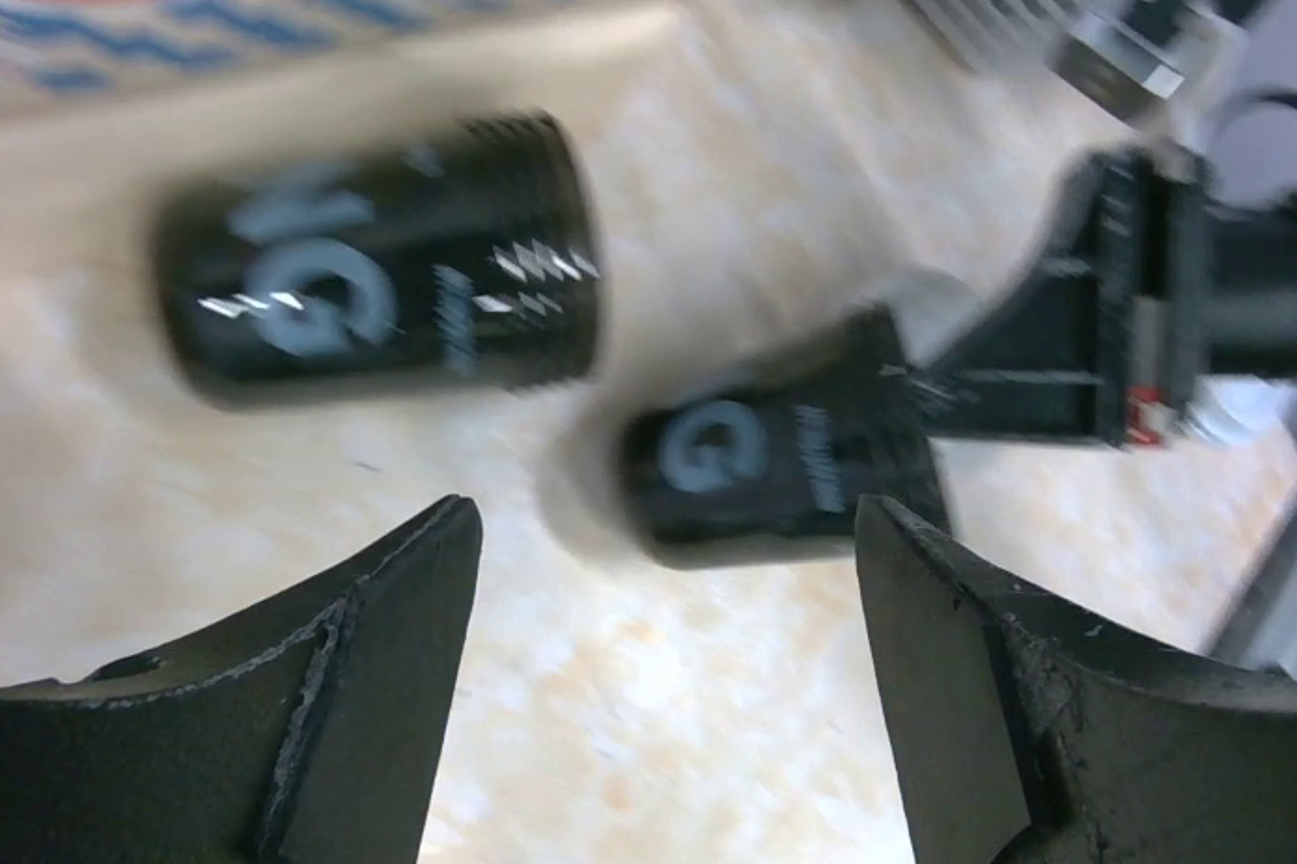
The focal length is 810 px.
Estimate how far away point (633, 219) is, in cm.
33.9
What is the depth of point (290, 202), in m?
0.20
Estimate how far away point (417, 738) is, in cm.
11.4
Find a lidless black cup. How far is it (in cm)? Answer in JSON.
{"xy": [390, 271], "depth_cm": 20.6}
